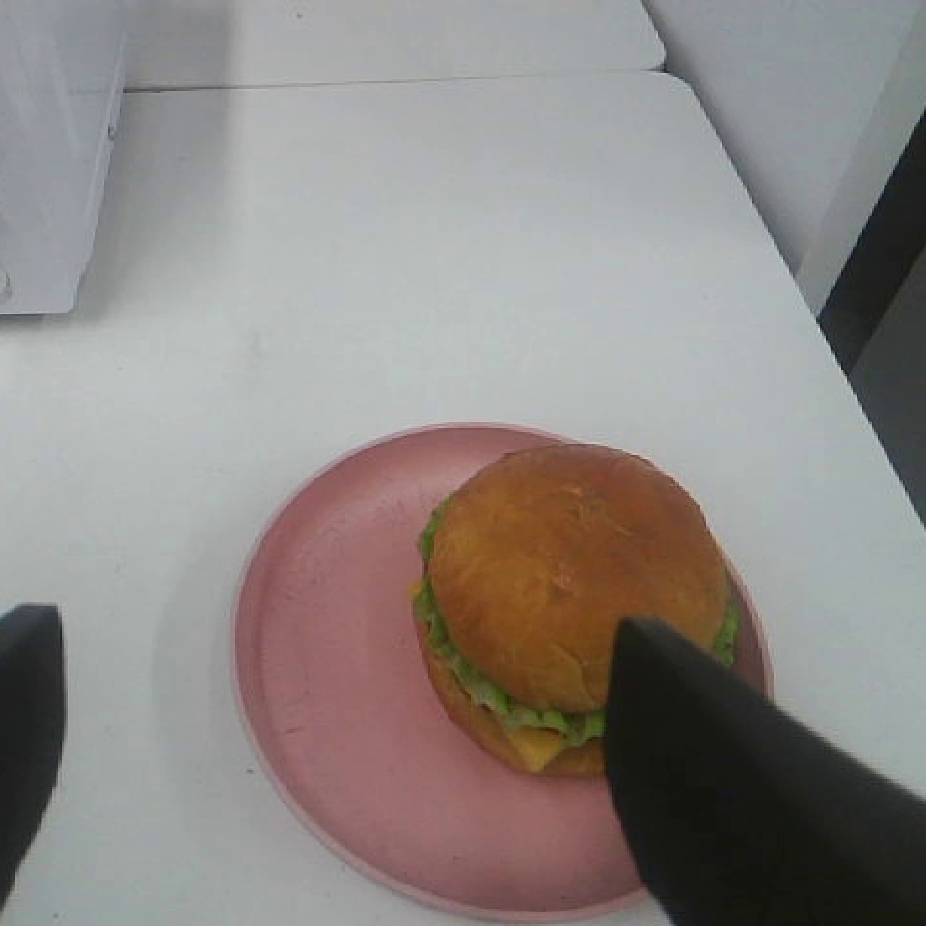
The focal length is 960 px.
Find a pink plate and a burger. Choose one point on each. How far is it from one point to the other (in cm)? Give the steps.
Pink plate: pixel (328, 676), depth ~ 39.6 cm
Burger: pixel (558, 581), depth ~ 31.3 cm
Gap across the image ~ 9.2 cm
Depth gap = 39.6 - 31.3 = 8.3 cm
Distance = sqrt(gap across the image**2 + depth gap**2) = sqrt(9.2**2 + 8.3**2) = 12.4 cm
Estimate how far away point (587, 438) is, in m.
0.47
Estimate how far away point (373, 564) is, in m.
0.43
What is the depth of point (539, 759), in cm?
33.5
